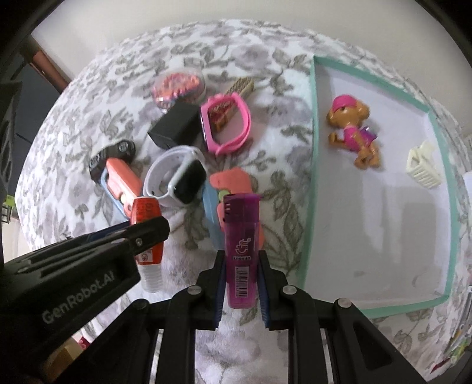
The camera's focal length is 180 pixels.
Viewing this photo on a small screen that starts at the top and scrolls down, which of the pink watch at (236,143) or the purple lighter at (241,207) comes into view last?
the purple lighter
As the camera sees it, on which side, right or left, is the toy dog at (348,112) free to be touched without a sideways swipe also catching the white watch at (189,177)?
right
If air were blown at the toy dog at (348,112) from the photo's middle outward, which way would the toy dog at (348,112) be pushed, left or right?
right
